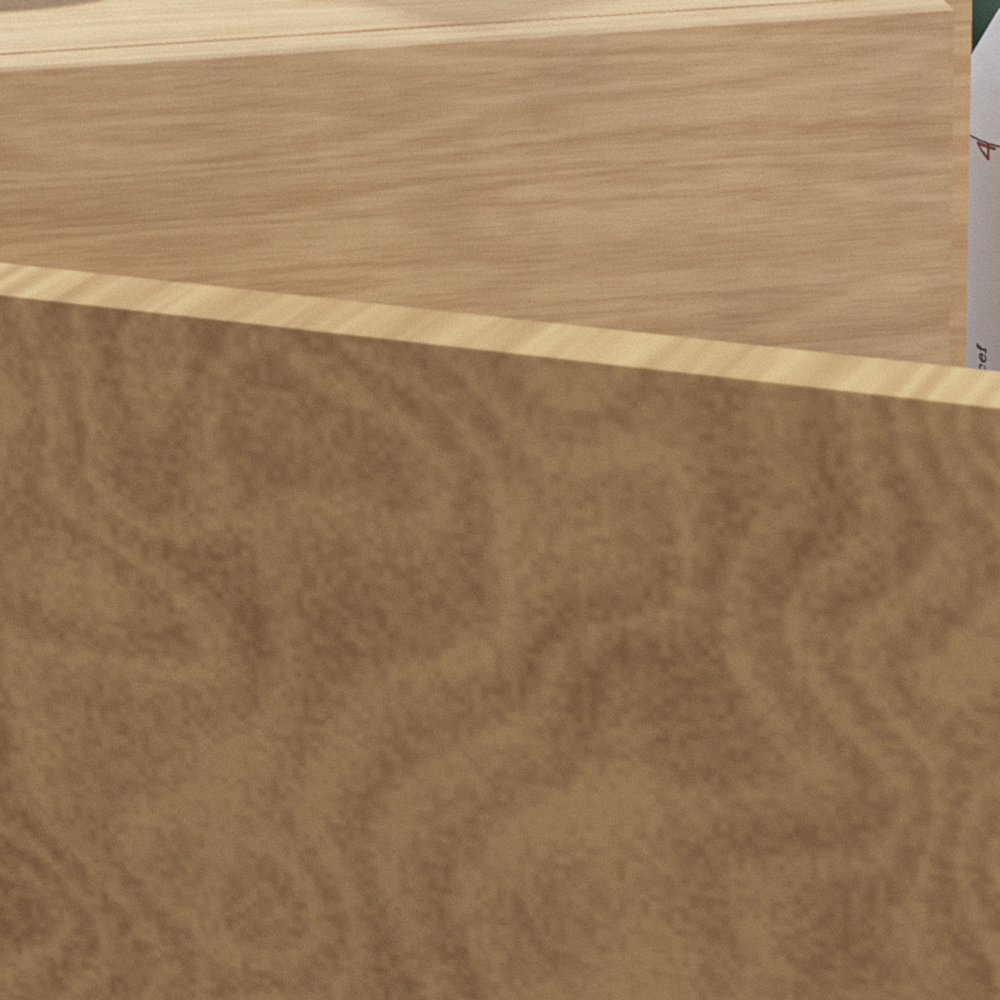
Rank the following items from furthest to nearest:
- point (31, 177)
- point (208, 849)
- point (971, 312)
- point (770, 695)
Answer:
point (971, 312), point (31, 177), point (208, 849), point (770, 695)

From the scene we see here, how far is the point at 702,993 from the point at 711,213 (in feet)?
0.739

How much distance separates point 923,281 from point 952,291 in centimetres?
2.0

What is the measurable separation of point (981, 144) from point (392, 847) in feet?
1.424

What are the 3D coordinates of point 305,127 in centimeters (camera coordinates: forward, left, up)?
(83.5, 4.8, 9.2)

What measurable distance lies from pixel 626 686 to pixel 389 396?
78 millimetres

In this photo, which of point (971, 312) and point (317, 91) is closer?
point (317, 91)

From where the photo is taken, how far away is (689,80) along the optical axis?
84.3 cm

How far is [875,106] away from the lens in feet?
2.795

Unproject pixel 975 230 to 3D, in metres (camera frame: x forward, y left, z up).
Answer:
(1.099, -0.155, 0.088)

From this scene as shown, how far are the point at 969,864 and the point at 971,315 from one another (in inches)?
17.92

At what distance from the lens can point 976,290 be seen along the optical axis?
1.105m

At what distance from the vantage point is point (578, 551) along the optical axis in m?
0.693

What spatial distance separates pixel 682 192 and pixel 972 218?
0.883ft

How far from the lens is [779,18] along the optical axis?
841 millimetres

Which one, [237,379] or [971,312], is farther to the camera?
[971,312]

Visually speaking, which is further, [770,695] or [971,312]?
[971,312]

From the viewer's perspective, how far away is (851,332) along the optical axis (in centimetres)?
87.3

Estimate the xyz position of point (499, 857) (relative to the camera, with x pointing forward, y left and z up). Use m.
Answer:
(0.728, 0.000, -0.077)

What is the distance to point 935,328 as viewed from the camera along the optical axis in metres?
0.876

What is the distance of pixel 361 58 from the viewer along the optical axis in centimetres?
83.1

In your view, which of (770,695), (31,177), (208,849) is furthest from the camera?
(31,177)

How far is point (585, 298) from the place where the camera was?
86.1 cm
